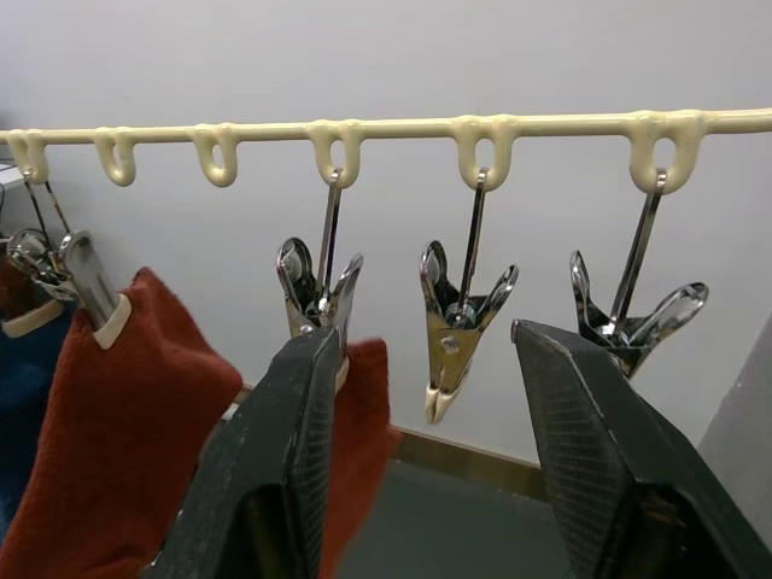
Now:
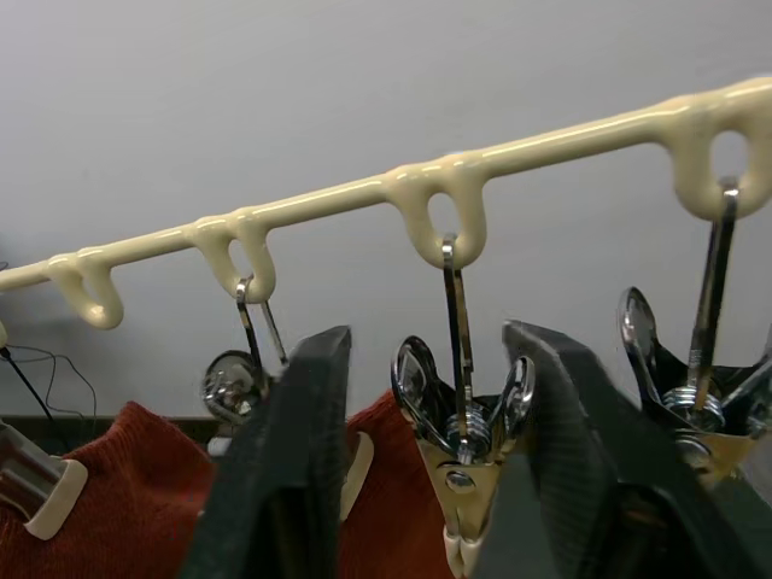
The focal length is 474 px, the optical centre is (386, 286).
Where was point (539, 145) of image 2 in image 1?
moved
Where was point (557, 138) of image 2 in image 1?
moved
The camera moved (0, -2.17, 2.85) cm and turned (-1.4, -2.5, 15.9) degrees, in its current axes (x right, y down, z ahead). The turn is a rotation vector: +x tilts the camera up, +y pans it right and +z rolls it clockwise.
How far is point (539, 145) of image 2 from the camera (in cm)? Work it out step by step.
In image 1: it moved, so can't triangulate
Estimated depth ≈ 8.4 cm
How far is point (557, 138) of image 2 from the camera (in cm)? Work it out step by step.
In image 1: it moved, so can't triangulate
Estimated depth ≈ 8.1 cm
